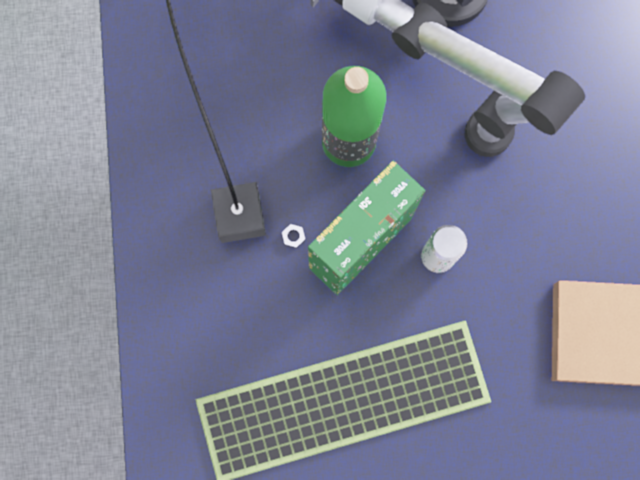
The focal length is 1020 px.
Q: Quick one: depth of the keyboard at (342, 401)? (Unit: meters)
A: Roughly 1.56 meters
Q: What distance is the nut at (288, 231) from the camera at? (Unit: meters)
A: Roughly 1.60 meters
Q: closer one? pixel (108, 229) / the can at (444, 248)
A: The can at (444, 248)
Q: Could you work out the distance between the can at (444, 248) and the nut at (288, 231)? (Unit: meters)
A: Roughly 0.26 meters
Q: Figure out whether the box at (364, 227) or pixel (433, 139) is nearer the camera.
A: The box at (364, 227)
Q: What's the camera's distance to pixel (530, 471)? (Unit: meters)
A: Roughly 1.56 meters
